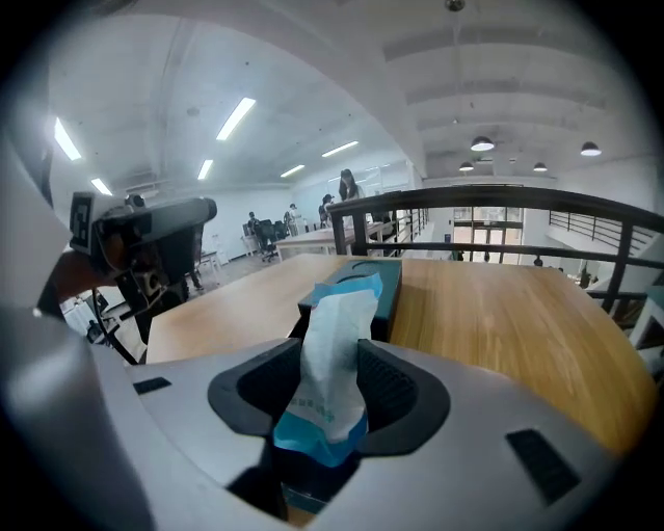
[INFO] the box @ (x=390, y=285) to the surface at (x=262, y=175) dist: 7.5 metres.
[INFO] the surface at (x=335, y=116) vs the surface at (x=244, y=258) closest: The surface at (x=335, y=116).
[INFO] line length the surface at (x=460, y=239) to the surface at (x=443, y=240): 0.9 metres.
